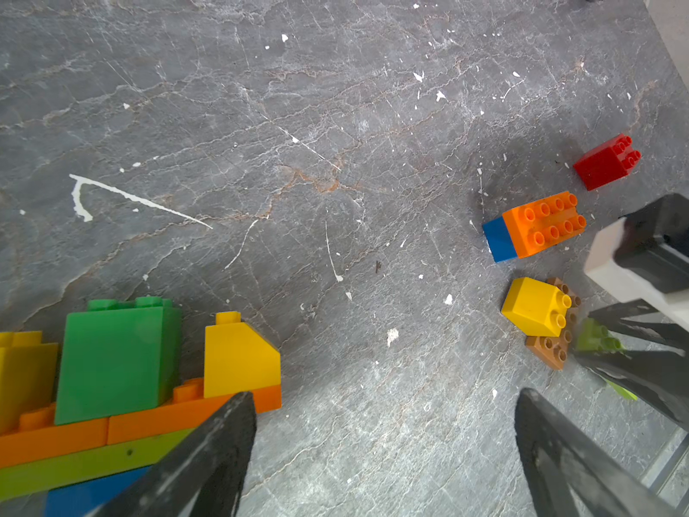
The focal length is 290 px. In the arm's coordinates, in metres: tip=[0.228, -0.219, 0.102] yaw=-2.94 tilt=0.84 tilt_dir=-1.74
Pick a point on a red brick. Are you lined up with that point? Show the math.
Red brick: at (608, 161)
Where the gripper would land if lowered straight down: (329, 380)
Error right in the image ≈ 0.251 m
Error up in the image ≈ 0.175 m
Image right, in the arm's axes = (cos(yaw), sin(yaw)) = (cos(-2.94), sin(-2.94)) = (-0.980, -0.200)
Image up, in the arm's axes = (-sin(yaw), cos(yaw)) = (0.200, -0.980)
Move = error right × image right + error up × image up = 0.251 × (-0.980, -0.200) + 0.175 × (0.200, -0.980) = (-0.211, -0.222) m
New position = tip + move = (0.228, -0.219) + (-0.211, -0.222) = (0.017, -0.441) m
Length of the move = √((-0.211)² + (-0.222)²) = 0.306 m
Lined up (within 0.02 m)? 0.306 ≥ 0.02, so no
